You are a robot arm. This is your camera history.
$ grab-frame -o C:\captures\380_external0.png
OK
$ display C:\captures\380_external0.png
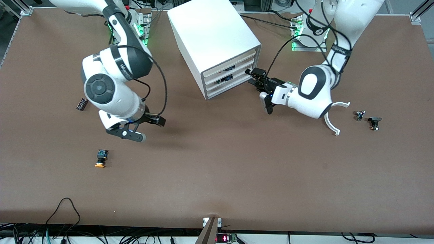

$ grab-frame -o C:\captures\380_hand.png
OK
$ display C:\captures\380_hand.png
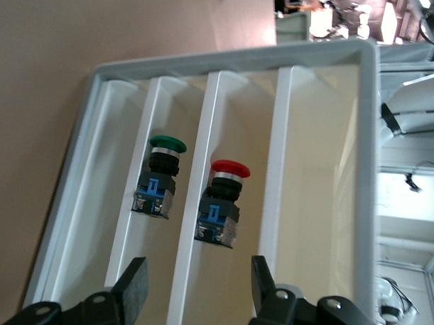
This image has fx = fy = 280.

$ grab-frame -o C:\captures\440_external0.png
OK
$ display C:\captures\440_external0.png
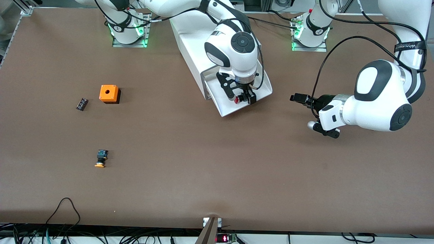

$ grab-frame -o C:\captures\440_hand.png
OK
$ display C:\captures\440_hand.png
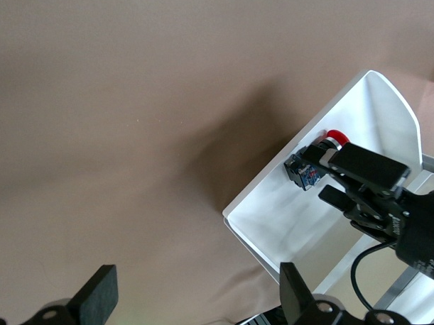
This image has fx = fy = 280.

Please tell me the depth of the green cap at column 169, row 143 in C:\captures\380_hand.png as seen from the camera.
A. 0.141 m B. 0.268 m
B
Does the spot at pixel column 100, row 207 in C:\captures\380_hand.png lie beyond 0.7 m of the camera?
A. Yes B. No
B
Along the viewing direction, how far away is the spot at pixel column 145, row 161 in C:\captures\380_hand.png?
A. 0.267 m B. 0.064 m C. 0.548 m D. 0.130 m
A
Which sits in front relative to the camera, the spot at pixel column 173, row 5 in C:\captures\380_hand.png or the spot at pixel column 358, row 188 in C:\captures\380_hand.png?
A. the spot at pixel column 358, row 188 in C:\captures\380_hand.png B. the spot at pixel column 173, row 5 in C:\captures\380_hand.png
A
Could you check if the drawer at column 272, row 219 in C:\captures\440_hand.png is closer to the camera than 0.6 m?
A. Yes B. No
A
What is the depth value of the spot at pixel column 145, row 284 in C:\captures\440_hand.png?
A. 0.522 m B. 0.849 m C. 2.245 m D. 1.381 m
A
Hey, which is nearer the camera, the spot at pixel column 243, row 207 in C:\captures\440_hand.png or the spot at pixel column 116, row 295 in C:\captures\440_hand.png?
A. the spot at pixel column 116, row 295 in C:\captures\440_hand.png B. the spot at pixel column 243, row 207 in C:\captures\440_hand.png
A
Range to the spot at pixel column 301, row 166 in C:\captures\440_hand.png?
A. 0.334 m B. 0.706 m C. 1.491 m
A
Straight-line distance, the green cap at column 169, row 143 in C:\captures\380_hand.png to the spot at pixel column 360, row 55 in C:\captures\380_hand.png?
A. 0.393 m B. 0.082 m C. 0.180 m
C
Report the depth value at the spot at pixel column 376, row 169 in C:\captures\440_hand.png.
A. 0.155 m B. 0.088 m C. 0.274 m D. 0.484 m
C
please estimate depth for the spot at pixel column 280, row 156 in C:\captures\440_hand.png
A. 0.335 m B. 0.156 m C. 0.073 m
A
